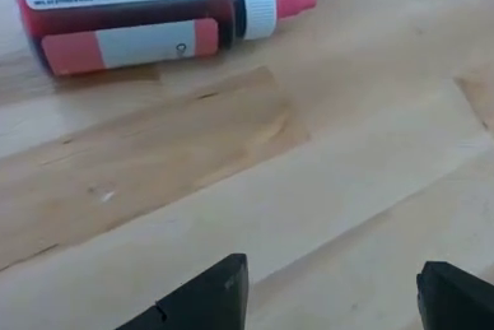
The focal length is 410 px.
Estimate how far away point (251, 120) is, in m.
0.185
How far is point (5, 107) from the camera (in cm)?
16.0
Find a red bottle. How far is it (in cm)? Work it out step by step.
Pixel: (130, 21)
Edges: (22, 22), (276, 22)
Apparent span = 276 - 22 = 254 px
Actual span: about 9.6 cm
Depth = focal length * actual span / apparent span = 410 * 9.6 / 254 = 15.5 cm
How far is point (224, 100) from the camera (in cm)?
18.5
